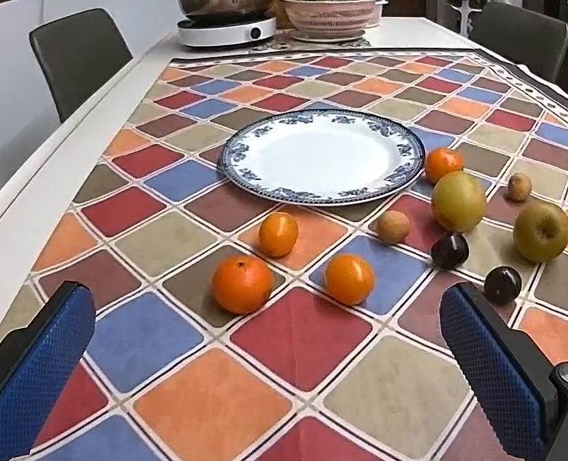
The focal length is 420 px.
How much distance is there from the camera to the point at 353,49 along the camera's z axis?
866 mm

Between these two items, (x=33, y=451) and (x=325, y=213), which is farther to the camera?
(x=325, y=213)

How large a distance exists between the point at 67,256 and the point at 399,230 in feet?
0.913

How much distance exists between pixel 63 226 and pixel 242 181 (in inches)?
7.12

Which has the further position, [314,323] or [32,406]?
[314,323]

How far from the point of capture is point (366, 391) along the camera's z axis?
22.9cm

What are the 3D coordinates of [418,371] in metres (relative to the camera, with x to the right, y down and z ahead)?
(0.081, 0.087, 0.235)

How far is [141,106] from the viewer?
0.630 meters

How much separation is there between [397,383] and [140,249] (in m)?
0.229

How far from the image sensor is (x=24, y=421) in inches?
2.69

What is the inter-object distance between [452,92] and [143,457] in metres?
0.649

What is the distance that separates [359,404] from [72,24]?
3.519 feet

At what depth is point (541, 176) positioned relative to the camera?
15.69 inches

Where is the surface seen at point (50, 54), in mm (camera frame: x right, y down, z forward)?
(-543, -391, 802)

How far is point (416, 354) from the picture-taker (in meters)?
0.246

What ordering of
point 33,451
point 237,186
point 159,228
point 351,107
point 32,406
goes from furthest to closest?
point 351,107 > point 237,186 > point 159,228 > point 33,451 > point 32,406

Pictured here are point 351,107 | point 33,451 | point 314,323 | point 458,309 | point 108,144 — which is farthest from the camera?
point 351,107

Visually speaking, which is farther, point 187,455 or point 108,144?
point 108,144

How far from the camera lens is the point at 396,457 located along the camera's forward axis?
0.193 metres

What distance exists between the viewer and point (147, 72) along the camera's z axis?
802mm

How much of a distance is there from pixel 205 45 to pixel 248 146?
0.553m

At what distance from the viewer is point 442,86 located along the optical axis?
641mm

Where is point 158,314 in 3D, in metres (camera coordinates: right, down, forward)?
(-0.086, 0.060, 0.282)
